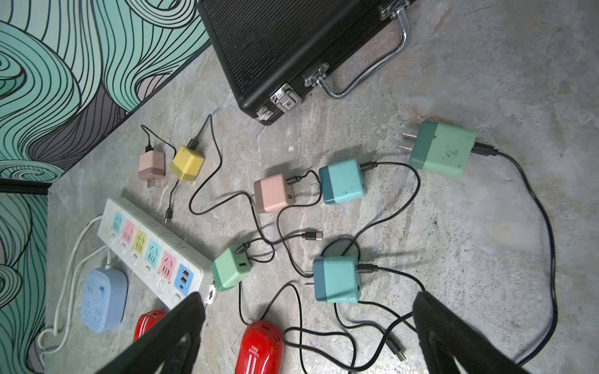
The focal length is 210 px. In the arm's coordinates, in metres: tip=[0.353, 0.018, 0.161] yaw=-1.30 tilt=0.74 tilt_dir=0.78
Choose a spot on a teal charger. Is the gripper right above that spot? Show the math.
Teal charger: pixel (337, 280)
Spot straight below the gripper: (362, 256)
Offset right in the picture ≈ -0.021 m
Offset up in the picture ≈ -0.019 m
Picture right, in the arm's axes = (cos(yaw), sin(yaw)) = (cos(-1.30), sin(-1.30)) = (0.267, -0.964)
Picture up, in the arm's axes = (-sin(yaw), cos(yaw)) = (0.964, 0.267)
Move = offset right × picture right + offset up × picture up = -0.021 × (0.267, -0.964) + (-0.019) × (0.964, 0.267) = (-0.024, 0.015) m
New position = tip + move = (0.353, 0.018) + (-0.024, 0.015) = (0.329, 0.033) m
Length of the move = √((-0.024)² + 0.015²) = 0.028 m
Lined up (within 0.02 m)? 0.028 ≥ 0.02, so no
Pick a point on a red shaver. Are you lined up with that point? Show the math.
Red shaver: pixel (259, 350)
Spot straight below the gripper: (362, 256)
Offset right in the picture ≈ -0.115 m
Offset up in the picture ≈ -0.102 m
Picture right, in the arm's axes = (cos(yaw), sin(yaw)) = (cos(-1.30), sin(-1.30)) = (0.267, -0.964)
Picture up, in the arm's axes = (-sin(yaw), cos(yaw)) = (0.964, 0.267)
Move = offset right × picture right + offset up × picture up = -0.115 × (0.267, -0.964) + (-0.102) × (0.964, 0.267) = (-0.129, 0.084) m
New position = tip + move = (0.353, 0.018) + (-0.129, 0.084) = (0.224, 0.102) m
Length of the move = √((-0.129)² + 0.084²) = 0.154 m
Lined up (within 0.02 m)? 0.154 ≥ 0.02, so no
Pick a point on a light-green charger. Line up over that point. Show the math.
Light-green charger: pixel (231, 269)
Spot straight below the gripper: (362, 256)
Offset right in the picture ≈ -0.163 m
Offset up in the picture ≈ -0.022 m
Picture right, in the arm's axes = (cos(yaw), sin(yaw)) = (cos(-1.30), sin(-1.30)) = (0.267, -0.964)
Picture up, in the arm's axes = (-sin(yaw), cos(yaw)) = (0.964, 0.267)
Move = offset right × picture right + offset up × picture up = -0.163 × (0.267, -0.964) + (-0.022) × (0.964, 0.267) = (-0.065, 0.151) m
New position = tip + move = (0.353, 0.018) + (-0.065, 0.151) = (0.288, 0.169) m
Length of the move = √((-0.065)² + 0.151²) = 0.164 m
Lined up to begin with (within 0.02 m)? 0.164 ≥ 0.02, so no
